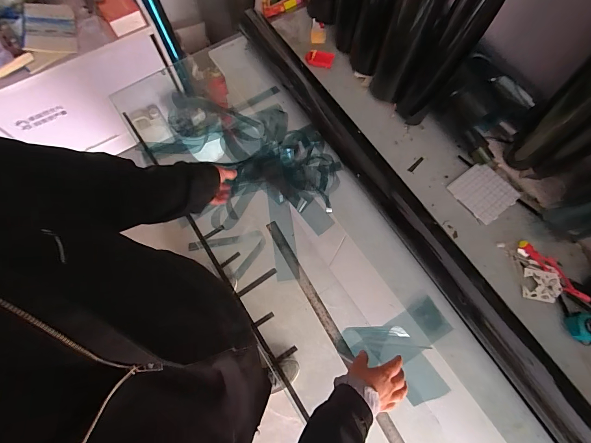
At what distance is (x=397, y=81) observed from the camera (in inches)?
36.73

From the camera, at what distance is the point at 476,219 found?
0.846m

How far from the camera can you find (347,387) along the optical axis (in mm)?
532

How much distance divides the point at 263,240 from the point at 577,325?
123.2 centimetres

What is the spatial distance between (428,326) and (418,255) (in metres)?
0.181

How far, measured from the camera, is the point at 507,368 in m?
0.675

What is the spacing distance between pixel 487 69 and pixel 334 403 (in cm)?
104.8

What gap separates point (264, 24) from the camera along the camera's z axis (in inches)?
38.75

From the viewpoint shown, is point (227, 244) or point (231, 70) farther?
point (227, 244)

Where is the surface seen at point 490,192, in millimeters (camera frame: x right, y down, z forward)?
(556, -84, 867)

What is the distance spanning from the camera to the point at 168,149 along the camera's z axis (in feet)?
3.130

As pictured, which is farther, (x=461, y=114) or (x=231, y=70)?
(x=231, y=70)

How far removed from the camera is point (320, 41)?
3.615 feet

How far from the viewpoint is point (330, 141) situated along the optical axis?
947 mm

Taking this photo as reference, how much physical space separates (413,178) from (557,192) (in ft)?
1.271

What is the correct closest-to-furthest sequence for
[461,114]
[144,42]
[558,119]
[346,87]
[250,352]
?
[250,352] → [558,119] → [461,114] → [346,87] → [144,42]

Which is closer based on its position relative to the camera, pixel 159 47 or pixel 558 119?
pixel 558 119

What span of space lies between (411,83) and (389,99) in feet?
0.290

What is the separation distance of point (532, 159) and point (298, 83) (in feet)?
2.367

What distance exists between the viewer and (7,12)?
124.6 cm

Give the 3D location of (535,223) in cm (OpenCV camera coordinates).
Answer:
(65.2, 0.6, 82.4)

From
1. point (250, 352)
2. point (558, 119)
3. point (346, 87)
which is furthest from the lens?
point (346, 87)

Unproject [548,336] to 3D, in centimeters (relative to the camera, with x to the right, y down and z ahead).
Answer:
(60.7, 27.6, 72.9)
